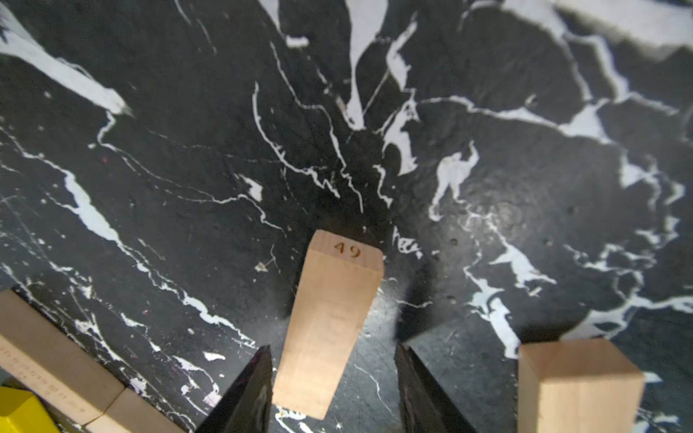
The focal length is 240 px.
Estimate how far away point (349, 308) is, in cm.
8.0
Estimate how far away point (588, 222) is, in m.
0.07
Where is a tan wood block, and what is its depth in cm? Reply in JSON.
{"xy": [343, 266], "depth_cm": 7.5}
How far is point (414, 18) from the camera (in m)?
0.06
